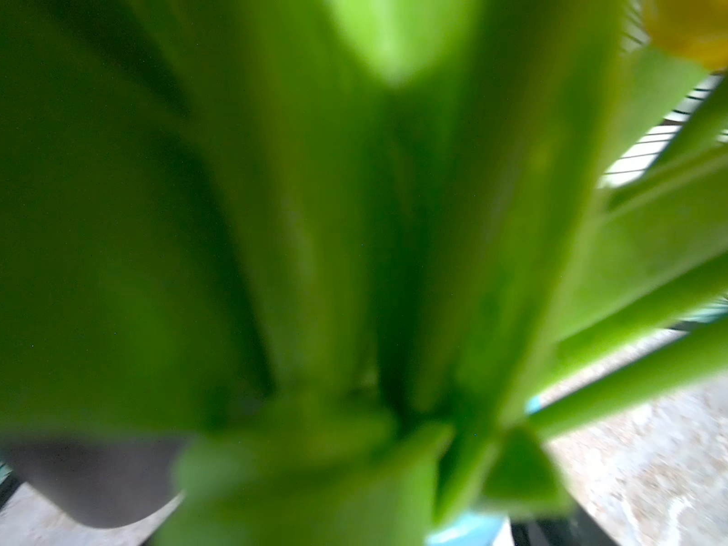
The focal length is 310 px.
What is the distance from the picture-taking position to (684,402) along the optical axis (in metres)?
0.319

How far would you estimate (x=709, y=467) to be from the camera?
0.270 metres

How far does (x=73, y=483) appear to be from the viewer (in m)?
0.184

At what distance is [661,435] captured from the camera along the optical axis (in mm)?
290

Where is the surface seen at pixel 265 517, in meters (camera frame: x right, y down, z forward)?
(-0.016, 0.038, 0.051)

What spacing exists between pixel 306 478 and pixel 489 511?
1.37 inches

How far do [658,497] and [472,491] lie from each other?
0.339m

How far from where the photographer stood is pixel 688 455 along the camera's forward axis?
277 millimetres

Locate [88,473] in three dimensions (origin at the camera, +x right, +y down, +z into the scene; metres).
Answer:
(-0.159, 0.109, 0.182)

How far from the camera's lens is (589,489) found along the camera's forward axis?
0.827 feet

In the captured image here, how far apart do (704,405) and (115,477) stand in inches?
21.56

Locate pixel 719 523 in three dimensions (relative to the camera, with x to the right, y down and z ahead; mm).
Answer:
(298, 196, 237)

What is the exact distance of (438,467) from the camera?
5.8 centimetres

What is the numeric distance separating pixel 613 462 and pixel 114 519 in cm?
40.6

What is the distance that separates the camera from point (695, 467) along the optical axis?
26.9 centimetres

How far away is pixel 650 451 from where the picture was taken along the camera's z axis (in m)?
0.279
